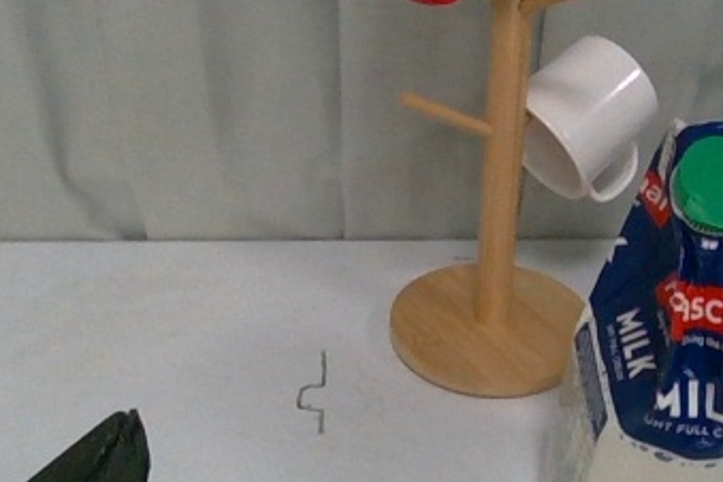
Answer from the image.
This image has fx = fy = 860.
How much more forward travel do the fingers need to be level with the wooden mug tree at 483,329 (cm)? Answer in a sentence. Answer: The forward distance from the fingertips along the approach axis to the wooden mug tree at 483,329 is 34.0cm.
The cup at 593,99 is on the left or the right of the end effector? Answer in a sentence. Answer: To bring the tool in line with the cup at 593,99, nudge it right.
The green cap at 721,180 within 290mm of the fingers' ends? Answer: yes
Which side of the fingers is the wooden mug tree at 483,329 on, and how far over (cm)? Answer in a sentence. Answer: The lateral move that lines the hand up with the wooden mug tree at 483,329 is 4.1cm to the right.
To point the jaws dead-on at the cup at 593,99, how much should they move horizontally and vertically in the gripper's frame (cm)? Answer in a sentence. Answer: In the gripper's frame, pointing the fingers straight at the cup at 593,99 calls for a shift of 9.4cm to the right and 9.1cm down.
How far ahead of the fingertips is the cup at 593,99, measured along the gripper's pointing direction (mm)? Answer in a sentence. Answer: The along-axis distance from the fingertips to the cup at 593,99 works out to 351mm.
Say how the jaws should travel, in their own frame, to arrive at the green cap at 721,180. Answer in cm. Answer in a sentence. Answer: In the end effector's frame, the offset from the fingertips to the green cap at 721,180 is 9.4cm to the right, 4.9cm down and 16.7cm forward.
